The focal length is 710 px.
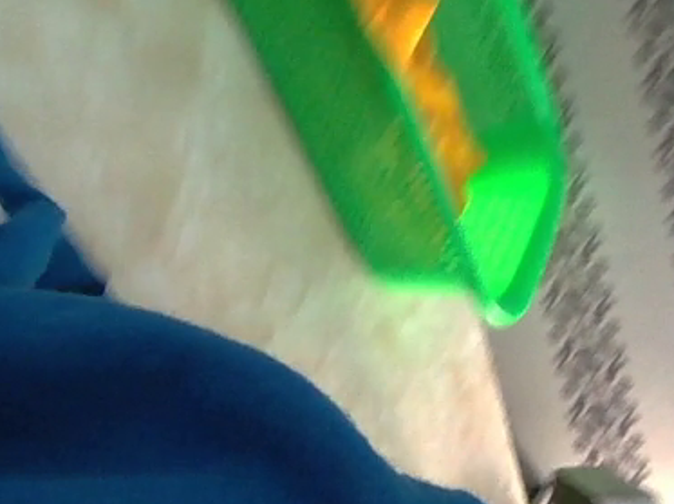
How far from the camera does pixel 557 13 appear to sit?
24.52 inches

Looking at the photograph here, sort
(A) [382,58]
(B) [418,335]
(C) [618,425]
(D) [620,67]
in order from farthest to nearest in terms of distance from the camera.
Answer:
(C) [618,425] → (D) [620,67] → (B) [418,335] → (A) [382,58]

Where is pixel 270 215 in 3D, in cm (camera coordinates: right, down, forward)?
(-3.8, -2.1, 42.5)

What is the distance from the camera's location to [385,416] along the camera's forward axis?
0.488 m

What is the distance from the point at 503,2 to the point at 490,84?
66mm

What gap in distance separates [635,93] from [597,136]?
0.049m

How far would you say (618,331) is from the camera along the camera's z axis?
25.58 inches

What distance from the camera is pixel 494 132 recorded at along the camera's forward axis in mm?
618

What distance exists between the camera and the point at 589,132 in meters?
0.629

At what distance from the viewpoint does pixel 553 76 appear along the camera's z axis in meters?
0.636

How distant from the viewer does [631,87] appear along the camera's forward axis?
0.601 m

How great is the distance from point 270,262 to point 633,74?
38.1 cm

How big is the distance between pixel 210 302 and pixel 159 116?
0.096 m

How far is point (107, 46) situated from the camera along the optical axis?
0.351 m

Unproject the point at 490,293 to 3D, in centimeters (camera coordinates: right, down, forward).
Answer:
(9.5, 2.6, 43.0)

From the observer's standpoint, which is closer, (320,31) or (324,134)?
(320,31)

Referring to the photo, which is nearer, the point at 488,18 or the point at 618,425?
the point at 488,18
